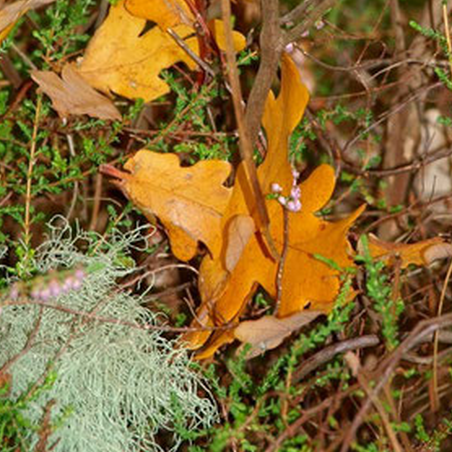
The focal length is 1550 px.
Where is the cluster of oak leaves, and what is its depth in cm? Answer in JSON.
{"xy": [174, 13], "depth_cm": 49.5}
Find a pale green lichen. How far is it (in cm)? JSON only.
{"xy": [83, 374], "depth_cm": 47.6}
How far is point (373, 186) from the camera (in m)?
0.554
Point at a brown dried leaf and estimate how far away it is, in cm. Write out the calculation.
Location: (73, 95)
Opposite edges: (31, 73), (119, 119)
Span in the image = sqrt((119 - 31)^2 + (119 - 73)^2) = 99 px
Physical span: about 3.2 cm
Depth = focal length * physical span / span in the image = 1550 * 3.2 / 99 = 50.1 cm
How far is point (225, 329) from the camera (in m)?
0.478
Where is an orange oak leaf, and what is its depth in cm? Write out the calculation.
Location: (243, 226)
Opposite edges: (217, 161), (295, 311)
Span in the image = sqrt((295 - 217)^2 + (311 - 161)^2) = 169 px
Physical span: about 5.3 cm
Depth = focal length * physical span / span in the image = 1550 * 5.3 / 169 = 48.6 cm
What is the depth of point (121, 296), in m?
0.490
